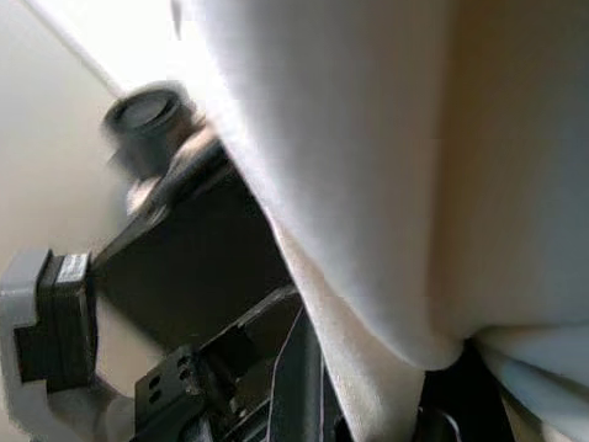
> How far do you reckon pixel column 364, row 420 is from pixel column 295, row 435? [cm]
0.9 centimeters
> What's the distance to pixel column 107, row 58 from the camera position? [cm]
92.6 centimeters
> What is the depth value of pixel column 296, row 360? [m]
0.075 meters
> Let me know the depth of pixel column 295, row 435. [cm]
6.6 centimeters
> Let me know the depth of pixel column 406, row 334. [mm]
62 millimeters
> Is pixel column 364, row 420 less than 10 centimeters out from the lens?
yes
